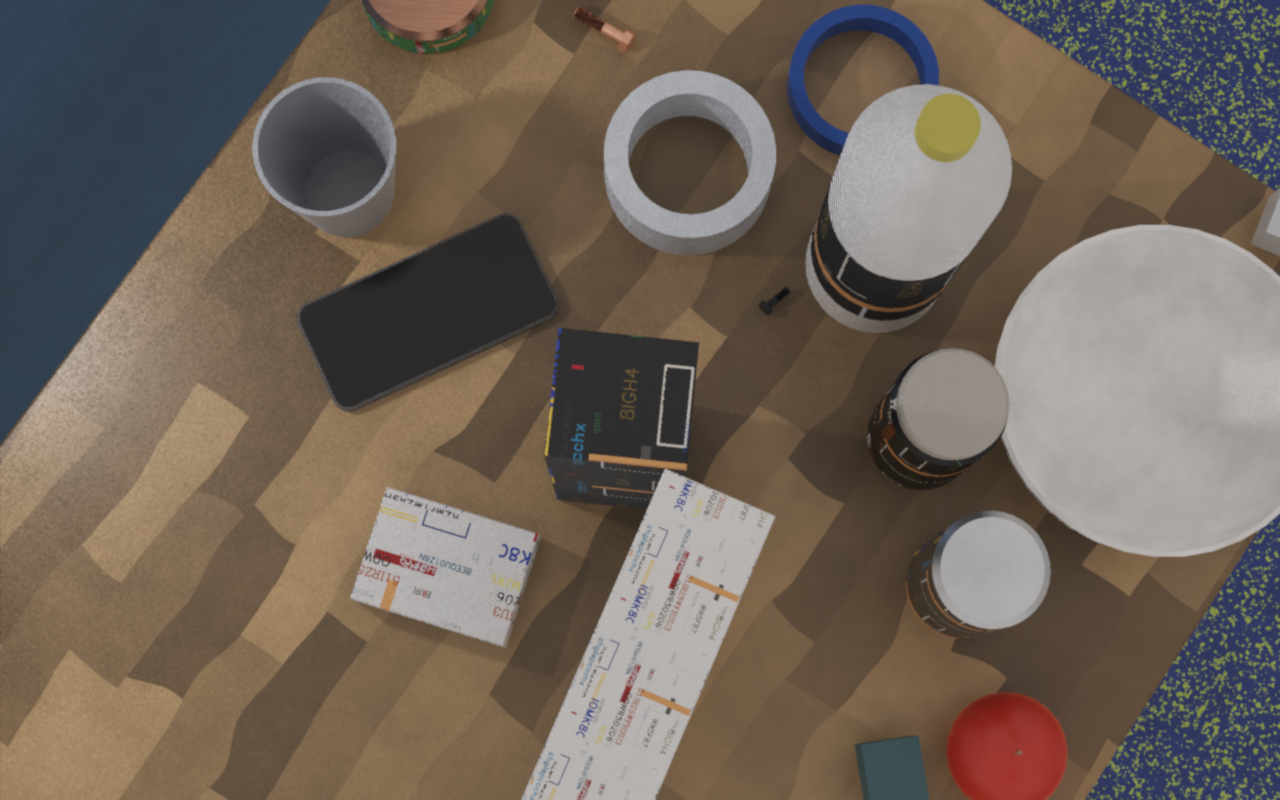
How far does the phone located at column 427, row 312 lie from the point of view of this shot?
4 ft
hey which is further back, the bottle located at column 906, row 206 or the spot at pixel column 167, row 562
the spot at pixel column 167, row 562
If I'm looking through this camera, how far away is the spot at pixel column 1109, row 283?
4 ft
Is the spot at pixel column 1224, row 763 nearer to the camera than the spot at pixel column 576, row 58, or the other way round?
the spot at pixel column 576, row 58
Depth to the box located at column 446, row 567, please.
4 ft
